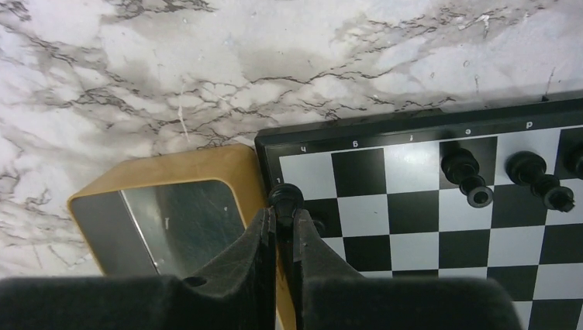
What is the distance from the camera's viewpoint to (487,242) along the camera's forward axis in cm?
21.5

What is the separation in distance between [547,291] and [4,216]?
439mm

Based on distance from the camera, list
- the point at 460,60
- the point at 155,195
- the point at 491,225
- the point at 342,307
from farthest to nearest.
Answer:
the point at 155,195 → the point at 491,225 → the point at 460,60 → the point at 342,307

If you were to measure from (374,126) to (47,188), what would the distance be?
10.42 inches

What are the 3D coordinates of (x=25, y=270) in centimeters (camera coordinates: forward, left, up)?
(32.5, 25.6, -10.2)

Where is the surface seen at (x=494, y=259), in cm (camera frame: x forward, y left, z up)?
(21.9, -13.6, -6.3)

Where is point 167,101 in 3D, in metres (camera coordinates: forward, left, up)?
(0.228, 0.083, 0.043)

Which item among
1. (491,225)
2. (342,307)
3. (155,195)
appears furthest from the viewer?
(155,195)

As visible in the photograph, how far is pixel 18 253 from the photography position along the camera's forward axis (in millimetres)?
316

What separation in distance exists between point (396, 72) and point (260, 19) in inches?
3.36

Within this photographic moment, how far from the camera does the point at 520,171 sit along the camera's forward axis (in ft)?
0.606

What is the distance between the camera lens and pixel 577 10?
0.559 feet

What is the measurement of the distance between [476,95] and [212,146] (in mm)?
171

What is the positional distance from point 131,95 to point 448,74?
20.3cm

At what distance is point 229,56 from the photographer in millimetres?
209

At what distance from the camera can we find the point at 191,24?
20.5cm

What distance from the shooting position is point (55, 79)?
234mm

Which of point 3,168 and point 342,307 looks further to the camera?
point 3,168

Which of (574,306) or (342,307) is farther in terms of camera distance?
(574,306)

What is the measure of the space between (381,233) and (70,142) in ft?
0.779

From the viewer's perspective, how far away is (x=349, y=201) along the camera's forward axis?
0.219 m

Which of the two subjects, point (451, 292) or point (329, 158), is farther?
point (329, 158)

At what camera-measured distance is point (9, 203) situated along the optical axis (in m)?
0.291
